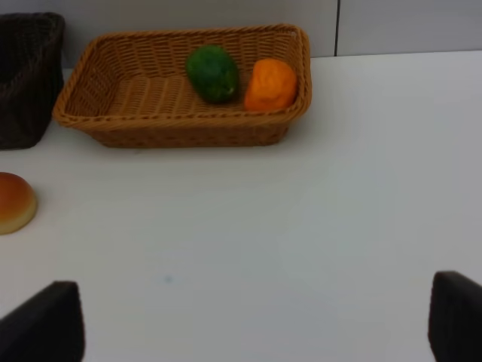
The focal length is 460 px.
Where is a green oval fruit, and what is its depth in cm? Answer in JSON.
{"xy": [213, 75], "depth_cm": 60.0}
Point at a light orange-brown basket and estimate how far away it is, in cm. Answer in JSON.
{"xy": [128, 94], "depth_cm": 66.6}
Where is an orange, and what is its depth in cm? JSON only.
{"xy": [272, 88], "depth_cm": 55.7}
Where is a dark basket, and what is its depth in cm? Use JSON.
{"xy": [31, 37], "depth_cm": 65.8}
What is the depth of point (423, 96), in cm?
62.1
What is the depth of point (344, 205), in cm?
50.3
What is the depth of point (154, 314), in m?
0.430
